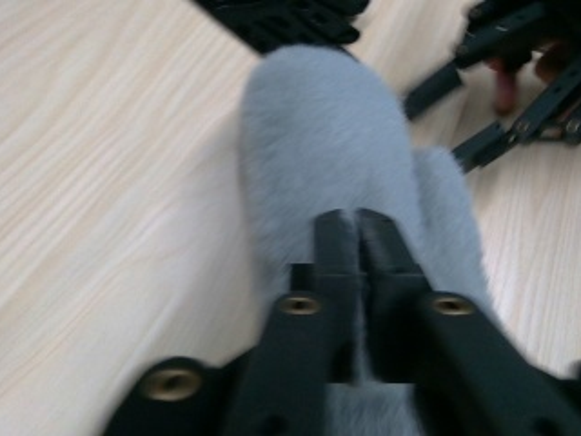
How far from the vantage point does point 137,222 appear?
20.7 centimetres

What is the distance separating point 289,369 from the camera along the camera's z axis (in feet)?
0.188

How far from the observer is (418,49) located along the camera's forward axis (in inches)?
11.90

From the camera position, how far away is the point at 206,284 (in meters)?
0.195

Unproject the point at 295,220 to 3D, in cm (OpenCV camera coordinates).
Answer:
(0.2, 0.1, 13.6)

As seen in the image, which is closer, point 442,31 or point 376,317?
point 376,317

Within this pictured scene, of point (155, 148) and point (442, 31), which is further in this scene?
point (442, 31)

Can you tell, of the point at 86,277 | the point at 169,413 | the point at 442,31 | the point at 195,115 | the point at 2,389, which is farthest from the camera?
the point at 442,31

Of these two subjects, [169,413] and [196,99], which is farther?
[196,99]

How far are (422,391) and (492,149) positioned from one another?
17.6 centimetres

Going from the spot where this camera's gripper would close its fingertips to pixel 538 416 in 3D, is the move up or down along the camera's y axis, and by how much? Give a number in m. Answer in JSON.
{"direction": "down", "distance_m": 0.018}

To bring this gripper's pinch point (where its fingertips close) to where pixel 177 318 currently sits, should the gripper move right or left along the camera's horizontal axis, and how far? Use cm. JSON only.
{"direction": "left", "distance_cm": 7.0}

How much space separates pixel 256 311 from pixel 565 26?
0.215 m

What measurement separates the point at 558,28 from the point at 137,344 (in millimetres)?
264

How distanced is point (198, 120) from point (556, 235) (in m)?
0.232

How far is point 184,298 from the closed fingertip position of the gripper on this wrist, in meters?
0.109

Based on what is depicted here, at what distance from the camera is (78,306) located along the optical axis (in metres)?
0.183

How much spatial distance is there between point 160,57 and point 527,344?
0.917 feet

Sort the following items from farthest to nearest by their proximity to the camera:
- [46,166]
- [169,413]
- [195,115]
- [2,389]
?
[195,115], [46,166], [2,389], [169,413]

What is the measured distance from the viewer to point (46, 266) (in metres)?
0.190

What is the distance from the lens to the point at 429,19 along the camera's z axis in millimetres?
323

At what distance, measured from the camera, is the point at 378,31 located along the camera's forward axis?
1.003 feet

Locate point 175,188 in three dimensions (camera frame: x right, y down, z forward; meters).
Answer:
(-0.063, -0.016, 0.219)

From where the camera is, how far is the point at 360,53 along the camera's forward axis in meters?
0.290

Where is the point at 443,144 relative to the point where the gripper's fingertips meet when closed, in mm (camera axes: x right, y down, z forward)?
(85, -56, 146)

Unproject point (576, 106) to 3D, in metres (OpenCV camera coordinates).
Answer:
(0.146, -0.057, 0.191)

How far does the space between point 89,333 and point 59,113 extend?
13.1 centimetres
